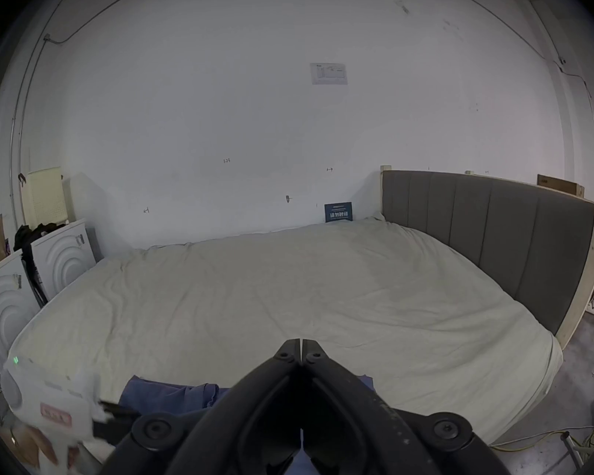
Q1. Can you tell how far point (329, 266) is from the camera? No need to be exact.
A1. approx. 70 centimeters

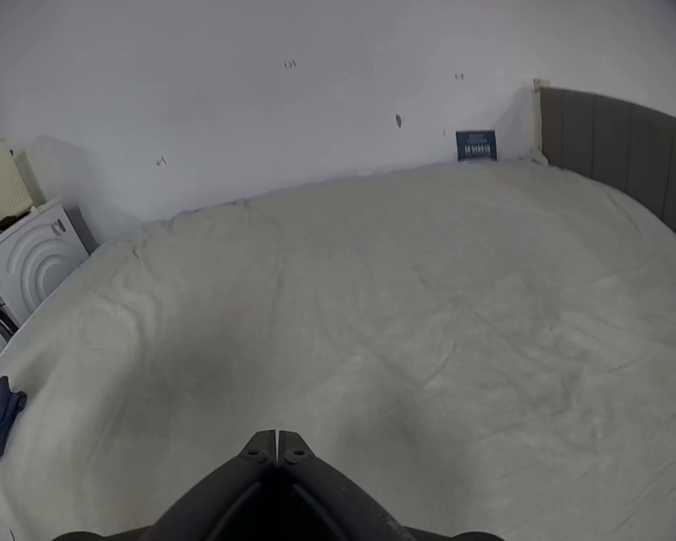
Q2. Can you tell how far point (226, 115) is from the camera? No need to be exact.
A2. approx. 99 centimeters

